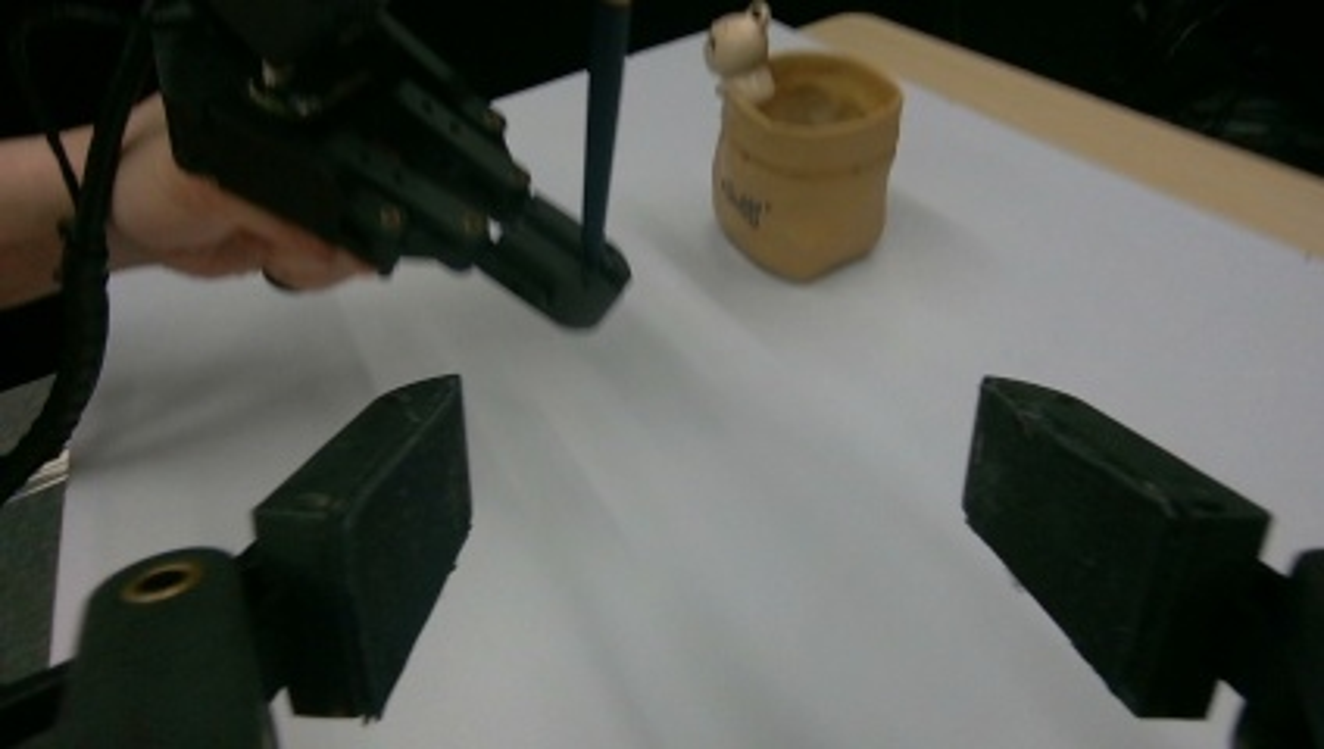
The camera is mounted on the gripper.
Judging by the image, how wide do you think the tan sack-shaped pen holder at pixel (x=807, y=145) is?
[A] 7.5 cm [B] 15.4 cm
A
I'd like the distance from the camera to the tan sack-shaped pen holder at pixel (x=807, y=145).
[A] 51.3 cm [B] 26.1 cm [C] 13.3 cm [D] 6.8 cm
B
